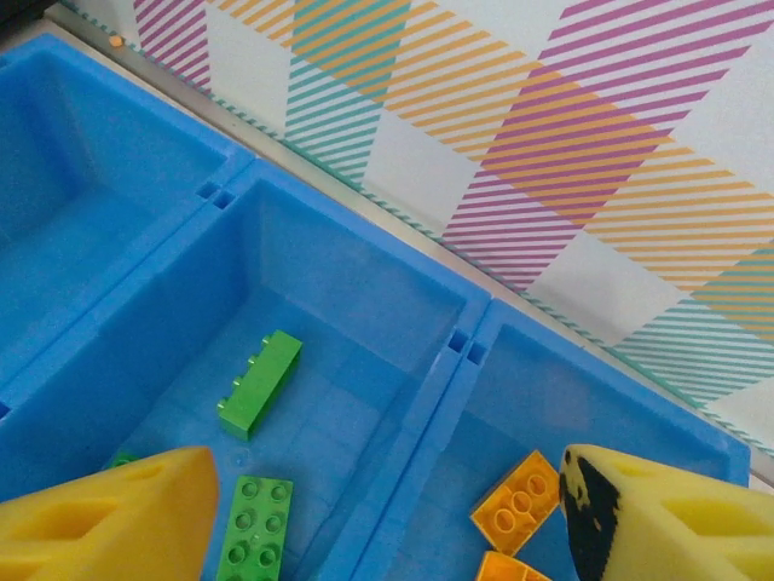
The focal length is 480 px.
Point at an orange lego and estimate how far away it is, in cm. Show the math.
Pixel: (520, 505)
Edge pixels: (500, 483), (541, 524)
Span in pixels = sqrt((541 - 500)^2 + (524 - 483)^2) = 58 px
Real span: about 3.4 cm
Depth = focal length * real span / span in pixels = 480 * 3.4 / 58 = 28.1 cm
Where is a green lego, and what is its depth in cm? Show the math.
Pixel: (250, 556)
Edge pixels: (228, 526), (284, 535)
Span in pixels = sqrt((284 - 228)^2 + (535 - 526)^2) = 57 px
Real span: about 3.0 cm
Depth = focal length * real span / span in pixels = 480 * 3.0 / 57 = 25.3 cm
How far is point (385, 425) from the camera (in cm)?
28.1
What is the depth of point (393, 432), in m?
0.226
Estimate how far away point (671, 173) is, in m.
0.284
